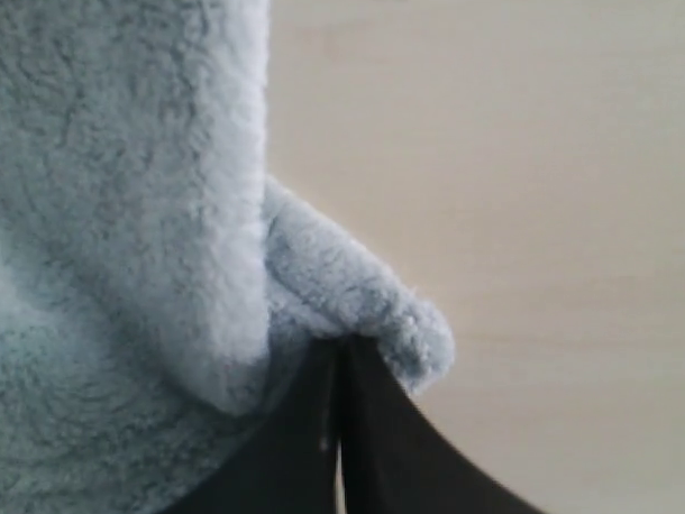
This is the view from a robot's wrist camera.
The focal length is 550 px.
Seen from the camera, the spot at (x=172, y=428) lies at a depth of 11.7 centimeters.
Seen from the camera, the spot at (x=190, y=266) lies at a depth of 10.4 centimeters.
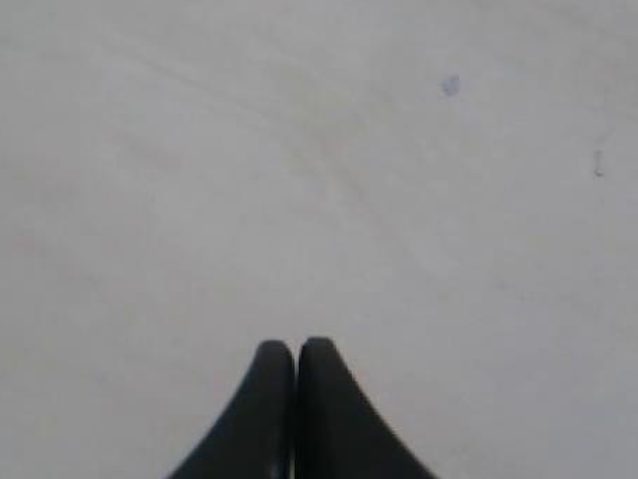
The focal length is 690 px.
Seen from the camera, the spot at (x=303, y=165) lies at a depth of 16.5 centimeters.
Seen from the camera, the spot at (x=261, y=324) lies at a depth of 18.2 centimeters.
